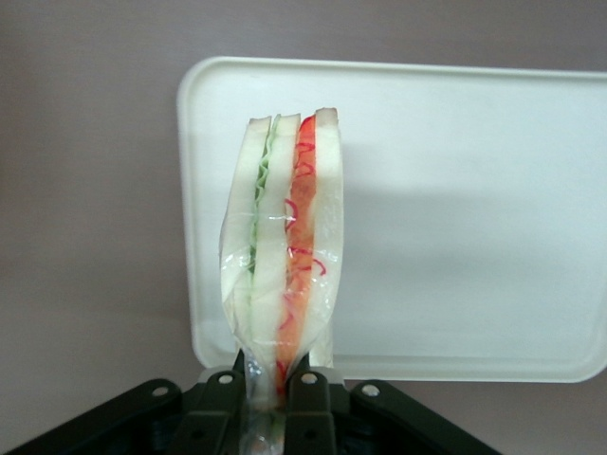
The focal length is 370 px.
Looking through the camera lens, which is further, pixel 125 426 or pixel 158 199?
pixel 158 199

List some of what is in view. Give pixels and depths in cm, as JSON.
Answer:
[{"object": "tray", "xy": [455, 218], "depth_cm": 30.1}, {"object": "sandwich", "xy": [283, 257], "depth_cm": 12.5}]

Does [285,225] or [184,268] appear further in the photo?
[184,268]

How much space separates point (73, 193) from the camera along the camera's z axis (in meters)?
0.293

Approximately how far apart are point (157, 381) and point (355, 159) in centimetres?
21.9

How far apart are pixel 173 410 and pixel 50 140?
26.5 cm

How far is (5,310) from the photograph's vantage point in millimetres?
323

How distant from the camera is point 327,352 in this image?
143 mm

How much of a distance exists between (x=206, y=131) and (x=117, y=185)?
8.5cm

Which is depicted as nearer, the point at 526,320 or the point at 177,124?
the point at 177,124

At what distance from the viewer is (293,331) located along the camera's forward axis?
0.394 ft

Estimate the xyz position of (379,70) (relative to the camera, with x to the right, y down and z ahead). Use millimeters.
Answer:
(54, -119, 268)

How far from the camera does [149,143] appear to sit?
0.283m

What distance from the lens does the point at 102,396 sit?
1.149ft

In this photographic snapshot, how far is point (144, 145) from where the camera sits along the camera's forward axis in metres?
0.283

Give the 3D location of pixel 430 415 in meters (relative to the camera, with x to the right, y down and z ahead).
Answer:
(0.033, 0.049, 0.098)

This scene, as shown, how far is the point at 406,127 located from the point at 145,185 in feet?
0.686

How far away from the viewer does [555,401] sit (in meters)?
0.356
